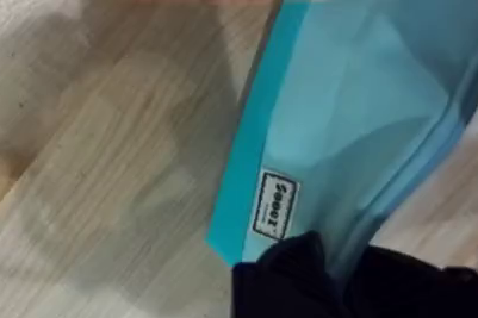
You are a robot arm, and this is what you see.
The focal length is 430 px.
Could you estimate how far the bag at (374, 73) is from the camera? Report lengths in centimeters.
19.0 cm

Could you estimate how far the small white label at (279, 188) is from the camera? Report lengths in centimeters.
20.4 cm

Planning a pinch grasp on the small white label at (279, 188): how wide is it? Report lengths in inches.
0.7 in

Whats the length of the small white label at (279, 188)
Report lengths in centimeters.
2.9 cm

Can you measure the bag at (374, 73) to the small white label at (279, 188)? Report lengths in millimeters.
65 mm

